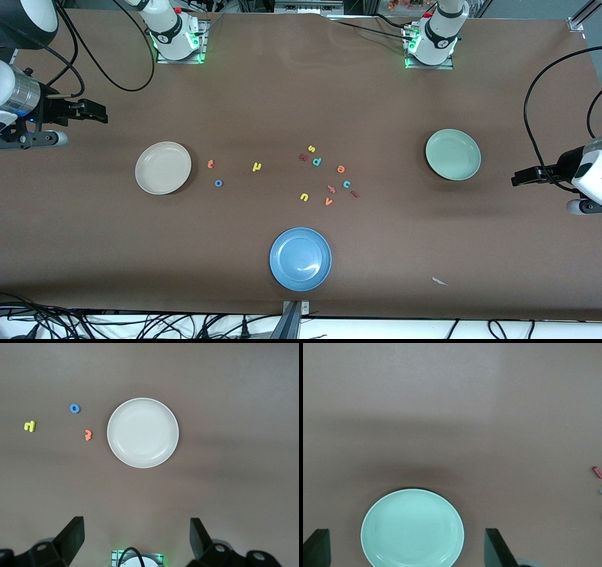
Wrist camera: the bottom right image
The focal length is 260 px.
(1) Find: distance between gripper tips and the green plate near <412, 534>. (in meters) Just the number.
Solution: 0.381
